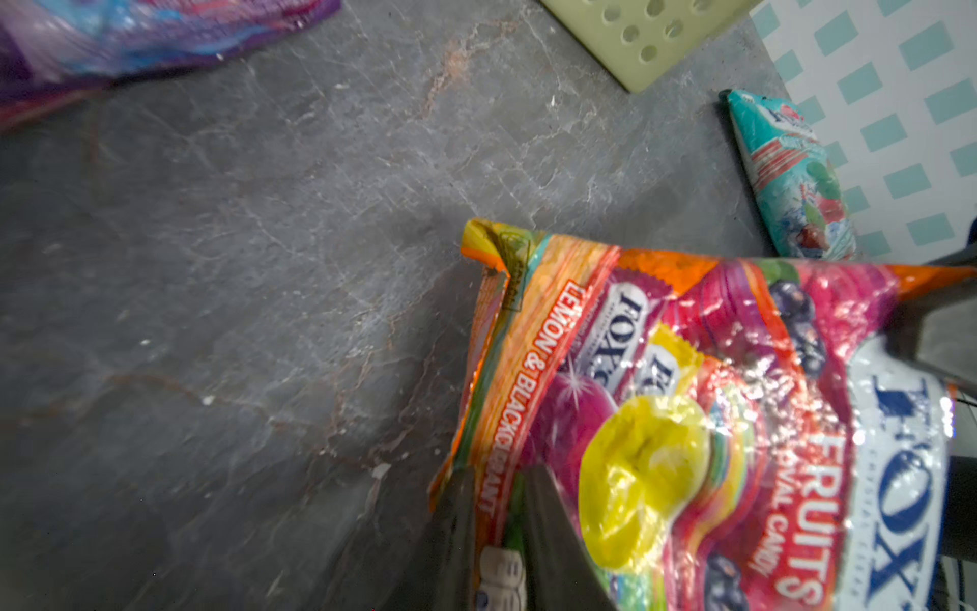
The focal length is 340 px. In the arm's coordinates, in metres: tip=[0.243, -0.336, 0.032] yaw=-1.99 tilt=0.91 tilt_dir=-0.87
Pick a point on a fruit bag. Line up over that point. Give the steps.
Fruit bag: pixel (730, 429)
Going straight down, the gripper lands at: (494, 489)
Error right in the picture ≈ 0.047 m
Error up in the picture ≈ 0.014 m
Picture right, in the arm's axes = (cos(yaw), sin(yaw)) = (cos(-1.99), sin(-1.99)) = (-0.407, -0.913)
Picture up, in the arm's axes = (-sin(yaw), cos(yaw)) = (0.913, -0.407)
Move = error right * picture right + error up * picture up = 0.047 * (-0.407, -0.913) + 0.014 * (0.913, -0.407) = (-0.006, -0.049) m
New position = tip + move = (0.243, -0.336) + (-0.006, -0.049) = (0.237, -0.385) m
Length of the move = sqrt((-0.006)^2 + (-0.049)^2) = 0.049 m
Lined up before moving (within 0.02 m)? 0.049 >= 0.02, so no
